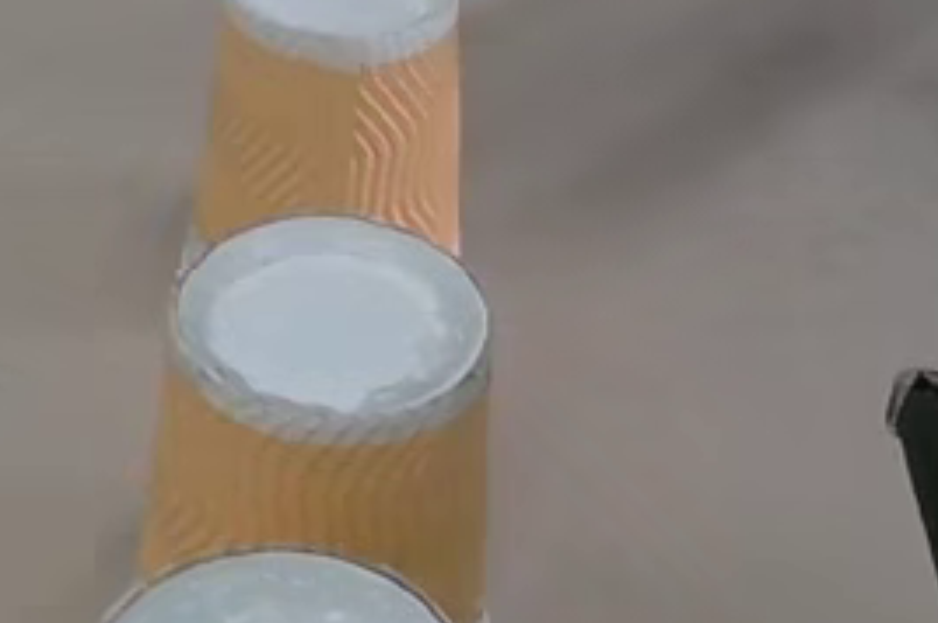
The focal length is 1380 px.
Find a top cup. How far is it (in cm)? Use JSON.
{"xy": [337, 54], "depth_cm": 29.3}
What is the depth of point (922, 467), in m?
0.098
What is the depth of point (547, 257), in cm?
37.3
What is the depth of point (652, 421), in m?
0.325
